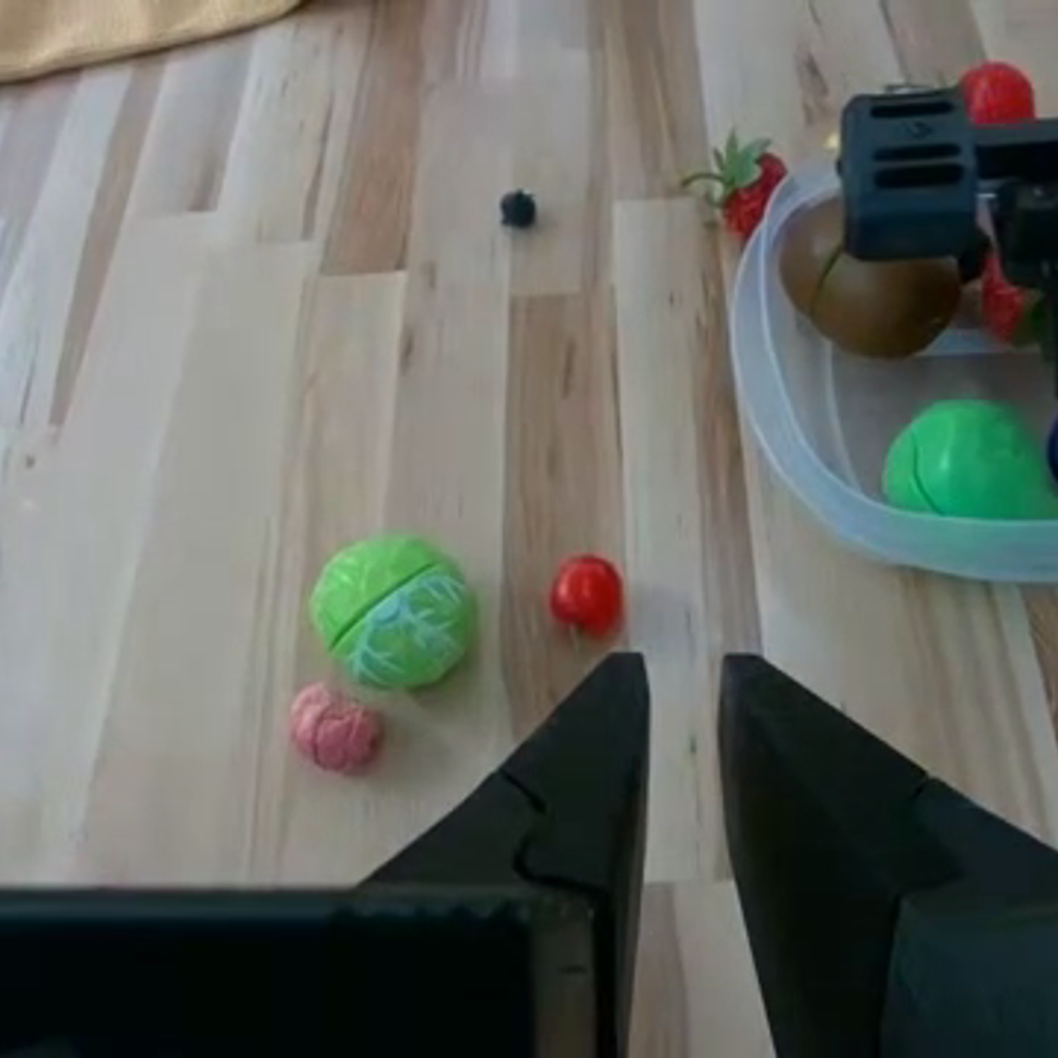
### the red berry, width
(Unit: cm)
2.5 cm

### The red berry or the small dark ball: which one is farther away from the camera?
The small dark ball

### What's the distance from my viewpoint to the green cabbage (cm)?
29.1 cm

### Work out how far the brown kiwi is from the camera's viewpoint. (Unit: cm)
31.6 cm

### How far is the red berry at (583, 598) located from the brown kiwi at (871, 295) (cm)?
13.8 cm

